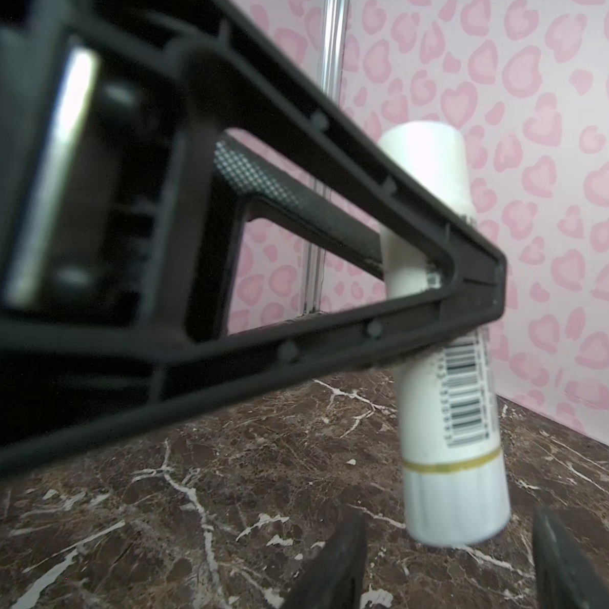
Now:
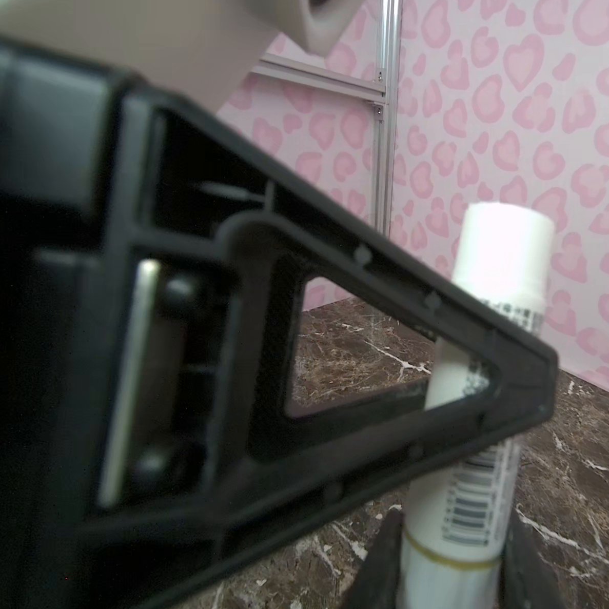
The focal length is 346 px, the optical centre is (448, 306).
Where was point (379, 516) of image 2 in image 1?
[299, 557]
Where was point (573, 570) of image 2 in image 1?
[507, 593]
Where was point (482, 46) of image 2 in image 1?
[420, 87]
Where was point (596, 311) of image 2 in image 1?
[527, 337]
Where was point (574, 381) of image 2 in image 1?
[508, 405]
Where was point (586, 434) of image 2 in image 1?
[519, 455]
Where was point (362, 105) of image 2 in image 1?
hidden
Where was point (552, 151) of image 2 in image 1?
[485, 187]
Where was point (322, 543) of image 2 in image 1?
[227, 594]
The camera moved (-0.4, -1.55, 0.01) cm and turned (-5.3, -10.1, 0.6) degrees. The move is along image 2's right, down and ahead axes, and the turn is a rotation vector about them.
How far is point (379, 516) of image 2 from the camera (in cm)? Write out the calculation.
Match in image 1: (299, 557)
Lens distortion: small, but non-square pixels can throw off triangulation
Estimated depth ≈ 33.7 cm
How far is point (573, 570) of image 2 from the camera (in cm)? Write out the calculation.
Match in image 1: (507, 593)
Lens distortion: small, but non-square pixels can throw off triangulation
Estimated depth ≈ 31.6 cm
